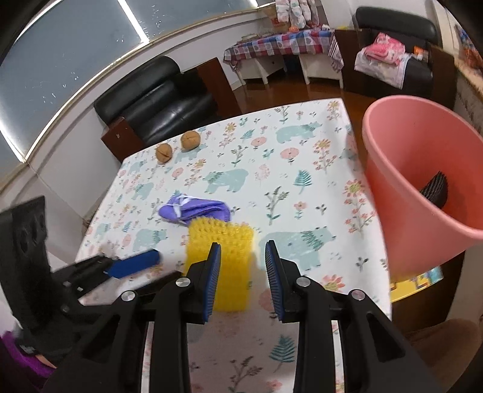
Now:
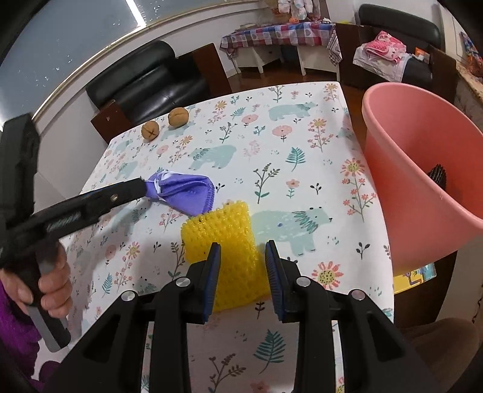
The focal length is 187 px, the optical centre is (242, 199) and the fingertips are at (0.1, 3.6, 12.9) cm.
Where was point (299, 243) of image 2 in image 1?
[307, 260]
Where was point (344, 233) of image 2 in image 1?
[345, 250]
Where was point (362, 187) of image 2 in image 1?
[362, 207]
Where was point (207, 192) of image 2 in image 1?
[224, 216]
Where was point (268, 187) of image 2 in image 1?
[278, 210]
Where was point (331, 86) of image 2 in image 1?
[334, 104]
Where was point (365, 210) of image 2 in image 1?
[364, 228]
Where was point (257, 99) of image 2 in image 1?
[265, 120]
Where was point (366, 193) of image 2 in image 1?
[365, 213]
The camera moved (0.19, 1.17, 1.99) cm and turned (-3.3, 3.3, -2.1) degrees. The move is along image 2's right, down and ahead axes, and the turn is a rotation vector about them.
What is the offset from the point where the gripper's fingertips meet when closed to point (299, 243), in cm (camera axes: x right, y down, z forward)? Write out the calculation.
Same point in image 1: (307, 260)
Lens distortion: small
Without the rotation = (307, 260) rotated by (3.3, -3.3, 2.1) degrees = (292, 249)
Shift in x = 292 − 299 = -7 px, too small to triangulate
Estimated depth ≈ 12.5 cm
Right of the camera ≈ 4.0 cm
Down from the camera ≈ 3.2 cm
Offset = (right, down, depth) − fingertips = (4.0, 3.2, 12.5) − (0.1, 3.6, 12.9) = (3.9, -0.4, -0.4) cm
Would the fingertips close on that exact spot? maybe
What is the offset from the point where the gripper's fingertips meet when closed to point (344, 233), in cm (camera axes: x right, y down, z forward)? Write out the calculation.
Same point in image 1: (345, 250)
Lens distortion: too large to triangulate
Estimated depth ≈ 11.6 cm
Right of the camera ≈ 7.2 cm
Down from the camera ≈ 2.4 cm
Offset = (right, down, depth) − fingertips = (7.2, 2.4, 11.6) − (0.1, 3.6, 12.9) = (7.1, -1.2, -1.3) cm
Would the fingertips close on that exact spot? no
